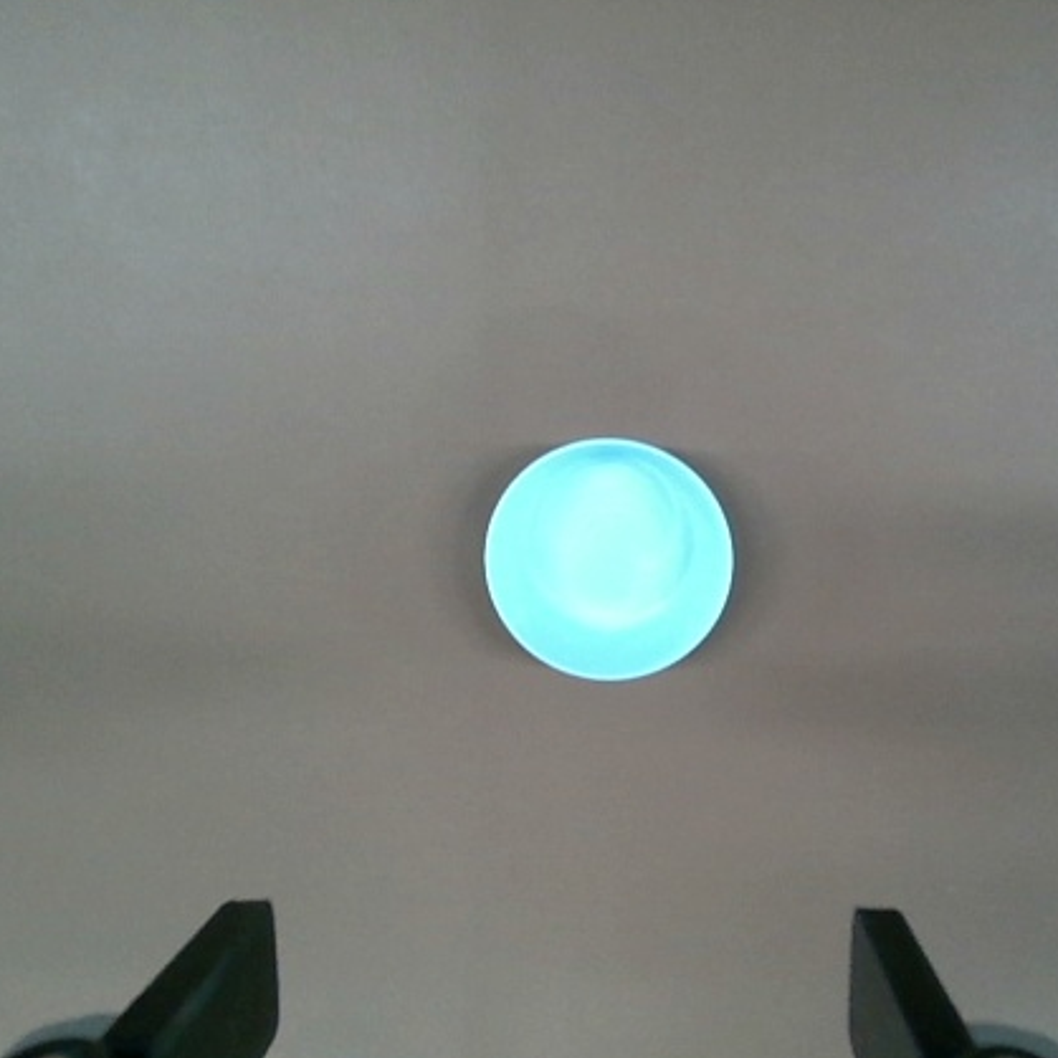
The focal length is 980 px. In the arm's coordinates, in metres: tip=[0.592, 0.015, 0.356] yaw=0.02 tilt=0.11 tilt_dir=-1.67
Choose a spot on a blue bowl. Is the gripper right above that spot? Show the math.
Blue bowl: at (608, 560)
Going straight down, the gripper lands at: (617, 533)
Gap right in the picture ≈ -0.004 m
Gap up in the picture ≈ -0.015 m
Picture right, in the arm's axes = (cos(yaw), sin(yaw)) = (cos(0.02), sin(0.02)) = (1.000, 0.020)
Picture up, in the arm's axes = (-sin(yaw), cos(yaw)) = (-0.020, 1.000)
Move = gap right × picture right + gap up × picture up = -0.004 × (1.000, 0.020) + (-0.015) × (-0.020, 1.000) = (-0.004, -0.015) m
Goal = tip + move = (0.592, 0.015) + (-0.004, -0.015) = (0.588, 0.000) m
Distance to move = √((-0.004)² + (-0.015)²) = 0.016 m
Lined up (within 0.02 m)? 0.016 < 0.02, so yes
